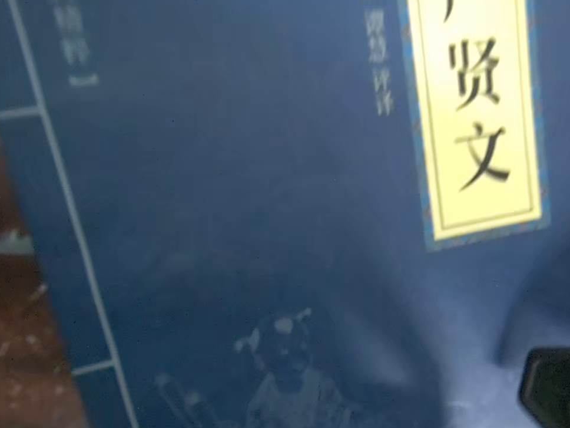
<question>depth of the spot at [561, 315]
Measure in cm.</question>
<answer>9.4cm</answer>
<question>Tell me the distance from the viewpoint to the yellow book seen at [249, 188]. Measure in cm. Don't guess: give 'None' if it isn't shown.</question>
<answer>None</answer>
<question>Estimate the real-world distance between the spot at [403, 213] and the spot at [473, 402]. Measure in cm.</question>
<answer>5.2cm</answer>
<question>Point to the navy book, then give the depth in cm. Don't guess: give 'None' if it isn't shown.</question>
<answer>[226, 186], 9.2cm</answer>
